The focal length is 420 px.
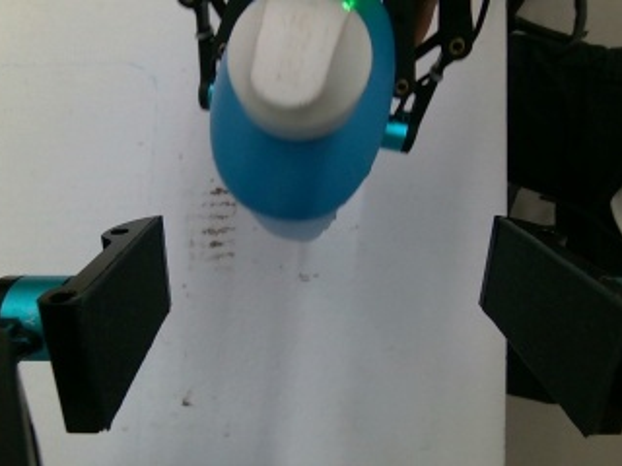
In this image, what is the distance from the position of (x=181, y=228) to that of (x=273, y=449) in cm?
20.0

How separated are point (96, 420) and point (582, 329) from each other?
0.088 m

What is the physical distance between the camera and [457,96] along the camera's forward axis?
14.01 inches

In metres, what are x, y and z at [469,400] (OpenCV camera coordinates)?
(0.125, 0.133, 0.339)

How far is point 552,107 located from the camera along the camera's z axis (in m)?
0.458

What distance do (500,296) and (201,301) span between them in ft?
0.947

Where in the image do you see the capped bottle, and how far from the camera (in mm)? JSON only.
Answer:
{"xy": [306, 117], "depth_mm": 99}

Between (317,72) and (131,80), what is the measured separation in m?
0.338

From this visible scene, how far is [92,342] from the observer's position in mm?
69

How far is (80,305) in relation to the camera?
0.066 metres

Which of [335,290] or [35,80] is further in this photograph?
[35,80]

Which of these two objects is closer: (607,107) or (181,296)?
(181,296)

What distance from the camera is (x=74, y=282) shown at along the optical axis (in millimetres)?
73

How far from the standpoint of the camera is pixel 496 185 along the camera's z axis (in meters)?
0.349

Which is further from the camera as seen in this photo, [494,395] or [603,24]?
[603,24]

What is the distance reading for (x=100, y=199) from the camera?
1.201 feet

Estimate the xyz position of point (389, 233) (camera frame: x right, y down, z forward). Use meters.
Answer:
(0.064, 0.001, 0.351)

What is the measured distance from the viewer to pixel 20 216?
1.209ft
